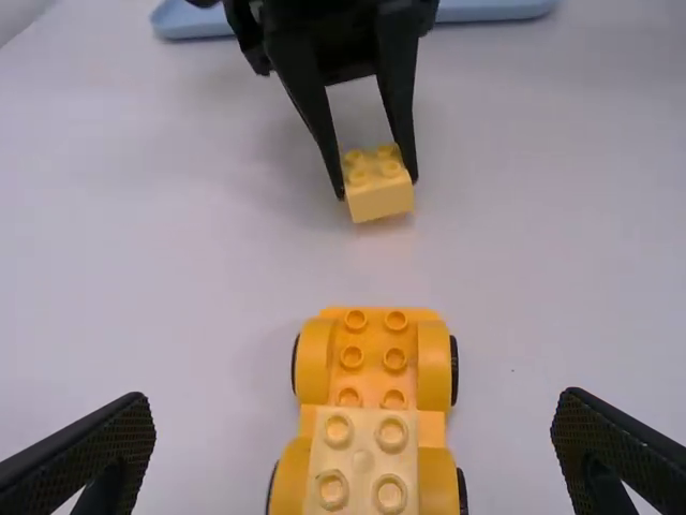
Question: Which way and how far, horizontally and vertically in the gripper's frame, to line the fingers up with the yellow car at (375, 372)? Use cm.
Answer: 0.8 cm to the right, 3.3 cm down

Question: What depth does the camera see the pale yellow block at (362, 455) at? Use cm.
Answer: approximately 12.1 cm

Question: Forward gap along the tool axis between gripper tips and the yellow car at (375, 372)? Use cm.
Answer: approximately 5.1 cm

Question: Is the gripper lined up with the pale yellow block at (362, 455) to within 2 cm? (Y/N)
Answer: N

